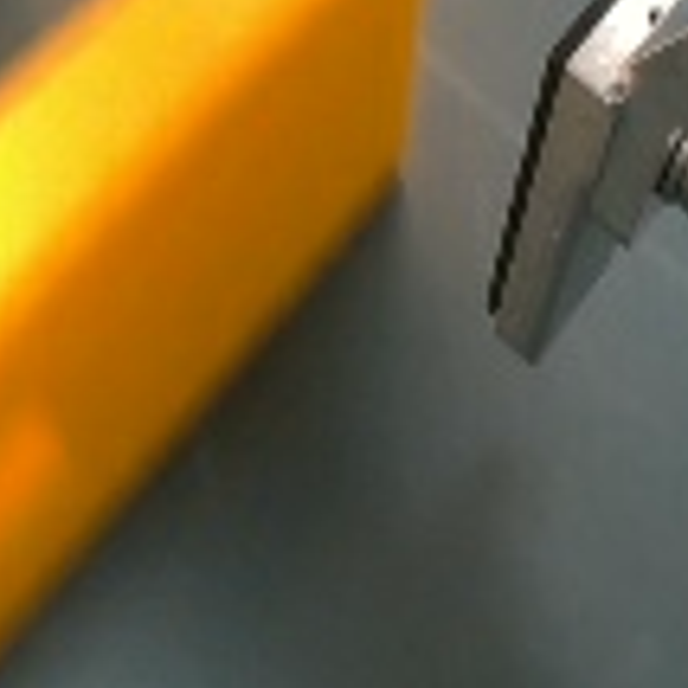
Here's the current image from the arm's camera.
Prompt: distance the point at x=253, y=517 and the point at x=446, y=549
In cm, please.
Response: I get 2.9 centimeters.

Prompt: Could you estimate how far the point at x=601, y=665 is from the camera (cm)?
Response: It's about 15.1 centimeters away.

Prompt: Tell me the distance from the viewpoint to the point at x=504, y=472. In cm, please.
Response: About 16.2 centimeters from the camera.

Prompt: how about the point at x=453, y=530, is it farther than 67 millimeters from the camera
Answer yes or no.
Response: Yes

